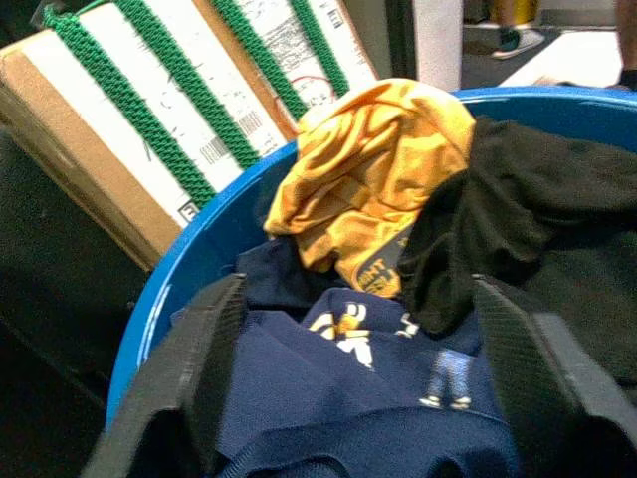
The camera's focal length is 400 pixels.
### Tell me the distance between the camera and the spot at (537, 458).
7.8 cm

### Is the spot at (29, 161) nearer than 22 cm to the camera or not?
No

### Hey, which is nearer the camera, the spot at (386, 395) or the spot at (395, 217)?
The spot at (386, 395)

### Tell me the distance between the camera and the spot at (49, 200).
30.2 cm

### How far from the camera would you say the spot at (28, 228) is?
29.6 cm

